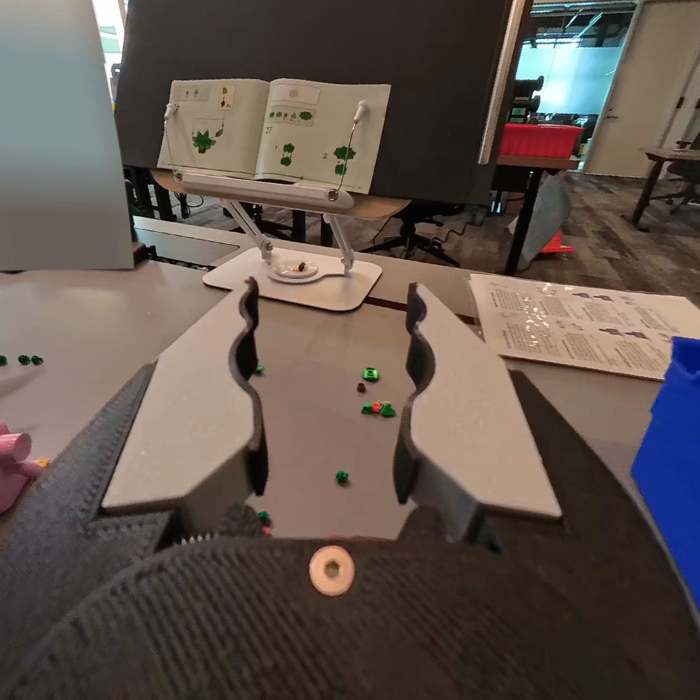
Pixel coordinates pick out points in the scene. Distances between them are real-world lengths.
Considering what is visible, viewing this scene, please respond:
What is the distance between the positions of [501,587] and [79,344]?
0.42 m

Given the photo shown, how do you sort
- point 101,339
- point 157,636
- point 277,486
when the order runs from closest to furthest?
point 157,636 < point 277,486 < point 101,339

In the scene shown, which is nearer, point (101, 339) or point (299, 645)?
point (299, 645)

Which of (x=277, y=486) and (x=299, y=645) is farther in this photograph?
(x=277, y=486)

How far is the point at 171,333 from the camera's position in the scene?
385mm

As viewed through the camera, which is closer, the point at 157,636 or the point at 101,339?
the point at 157,636

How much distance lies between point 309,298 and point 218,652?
16.83 inches

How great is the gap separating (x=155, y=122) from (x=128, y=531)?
0.51 m

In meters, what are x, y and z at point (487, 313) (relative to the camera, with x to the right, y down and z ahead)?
(0.165, -0.047, 0.454)

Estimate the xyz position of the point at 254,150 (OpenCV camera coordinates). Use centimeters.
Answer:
(-10.5, -21.7, 37.5)

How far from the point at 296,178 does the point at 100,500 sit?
35.7 cm

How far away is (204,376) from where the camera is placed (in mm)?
87

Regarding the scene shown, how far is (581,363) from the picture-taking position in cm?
37.5

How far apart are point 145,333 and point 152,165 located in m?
0.21

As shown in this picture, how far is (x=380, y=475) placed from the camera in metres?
0.26

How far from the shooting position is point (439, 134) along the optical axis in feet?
1.06

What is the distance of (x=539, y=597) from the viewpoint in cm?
5.2

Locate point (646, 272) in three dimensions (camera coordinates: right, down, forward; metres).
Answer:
(1.989, -0.543, 2.544)

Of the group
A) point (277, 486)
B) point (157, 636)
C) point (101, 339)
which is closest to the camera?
point (157, 636)

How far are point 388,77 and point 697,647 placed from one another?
0.40m

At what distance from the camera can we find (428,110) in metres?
0.32

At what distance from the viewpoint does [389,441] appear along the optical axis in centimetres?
28.3

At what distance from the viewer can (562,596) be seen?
0.171ft
